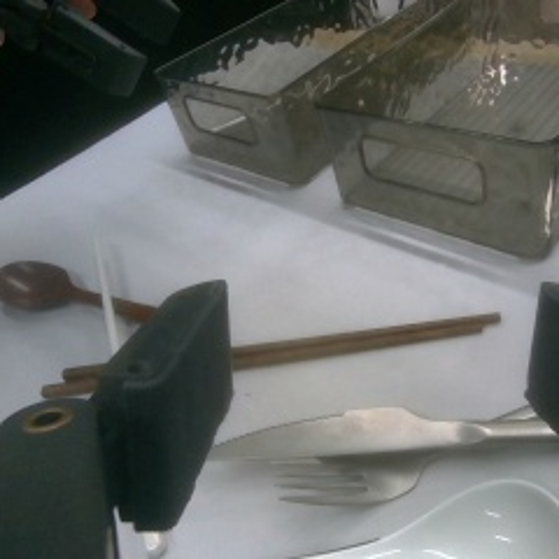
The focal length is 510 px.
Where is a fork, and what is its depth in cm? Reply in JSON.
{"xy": [348, 480], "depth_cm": 21.4}
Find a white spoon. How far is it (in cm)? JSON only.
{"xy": [501, 520], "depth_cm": 18.3}
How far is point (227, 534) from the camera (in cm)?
21.3
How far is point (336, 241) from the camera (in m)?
0.338
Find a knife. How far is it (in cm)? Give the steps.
Position in the image: (378, 429)
Edges: (380, 408), (383, 452)
Size in pixels = √((383 − 380)² + (452 − 408)²) = 44 px
Actual size ≈ 1.8 cm
Distance from the camera = focal length × actual size / size in pixels = 510 × 1.8 / 44 = 20.9 cm
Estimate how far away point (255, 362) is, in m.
0.275
